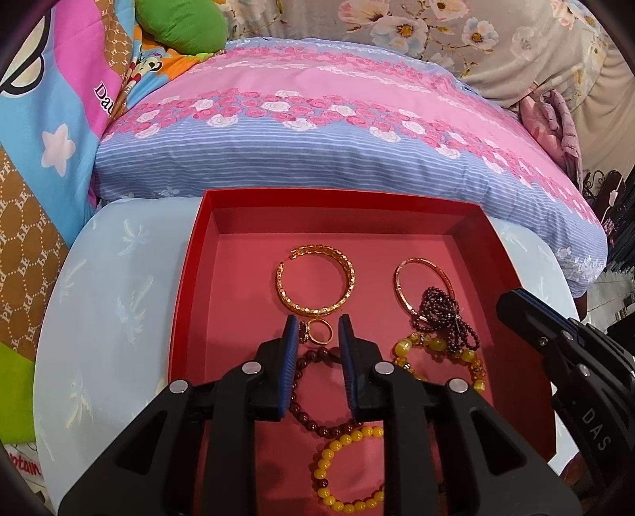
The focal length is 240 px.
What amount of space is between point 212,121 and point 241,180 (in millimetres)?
87

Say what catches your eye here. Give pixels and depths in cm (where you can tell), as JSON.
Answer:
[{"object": "dark beaded bracelet", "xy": [445, 314]}, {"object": "red tray", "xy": [186, 310], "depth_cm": 11.9}, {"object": "gold ring", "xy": [319, 332]}]

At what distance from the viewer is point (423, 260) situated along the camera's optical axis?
0.662ft

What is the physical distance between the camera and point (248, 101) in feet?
0.897

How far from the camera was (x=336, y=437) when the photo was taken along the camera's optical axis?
0.393ft

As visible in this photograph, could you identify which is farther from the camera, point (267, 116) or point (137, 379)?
point (267, 116)

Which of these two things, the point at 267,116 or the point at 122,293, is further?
the point at 267,116

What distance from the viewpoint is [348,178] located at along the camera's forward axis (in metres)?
0.259

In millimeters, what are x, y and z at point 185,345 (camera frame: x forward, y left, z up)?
(113, 72, -48)

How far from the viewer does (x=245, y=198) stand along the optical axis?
0.549ft

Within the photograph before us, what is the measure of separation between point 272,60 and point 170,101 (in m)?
0.307

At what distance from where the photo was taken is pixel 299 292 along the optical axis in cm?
17.5

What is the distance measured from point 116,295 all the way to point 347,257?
0.200 meters

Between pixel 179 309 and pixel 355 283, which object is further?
pixel 355 283

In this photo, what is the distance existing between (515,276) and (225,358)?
226 millimetres

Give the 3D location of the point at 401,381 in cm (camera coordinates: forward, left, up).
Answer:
(6.9, -2.7, -4.0)

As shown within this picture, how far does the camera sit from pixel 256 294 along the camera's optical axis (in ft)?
0.558

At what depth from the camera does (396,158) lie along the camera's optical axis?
9.75 inches
